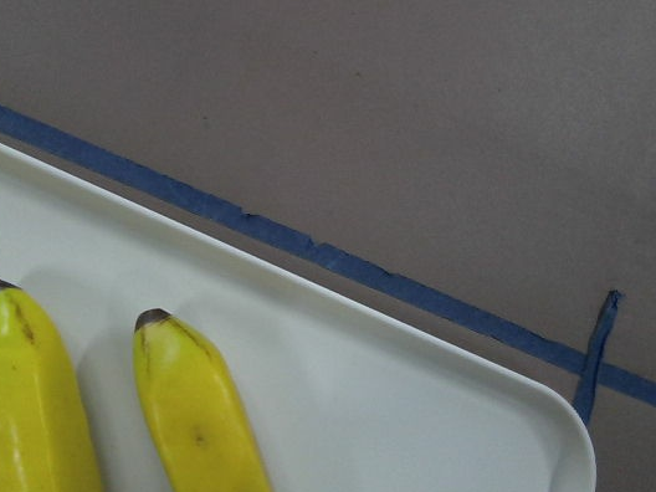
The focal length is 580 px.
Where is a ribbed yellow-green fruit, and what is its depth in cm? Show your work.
Location: (198, 423)
Opposite edges: (151, 436), (240, 402)
Apparent size = √((240 - 151)² + (436 - 402)²) = 95 px
Actual size ≈ 3.1 cm
Distance = focal length · actual size / apparent size = 580 · 3.1 / 95 = 18.9 cm
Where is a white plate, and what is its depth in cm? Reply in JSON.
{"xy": [380, 420], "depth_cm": 22.7}
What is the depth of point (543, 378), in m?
0.245
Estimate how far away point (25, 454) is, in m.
0.173
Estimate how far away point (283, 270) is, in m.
0.233
